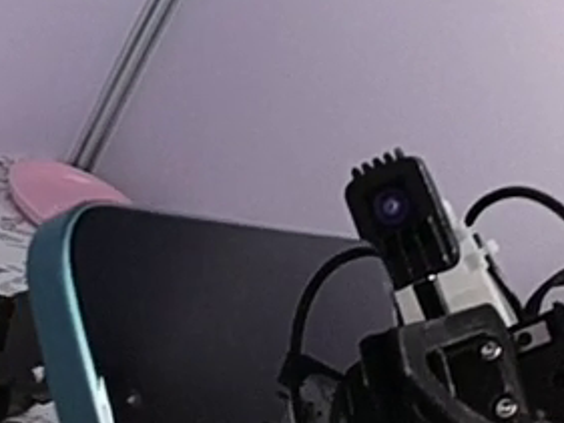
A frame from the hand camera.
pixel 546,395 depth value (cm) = 22.9
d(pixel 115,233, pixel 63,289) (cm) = 1.5
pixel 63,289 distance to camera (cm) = 8.7
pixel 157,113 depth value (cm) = 96.6
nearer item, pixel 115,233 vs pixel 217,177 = pixel 115,233
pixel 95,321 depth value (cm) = 8.9
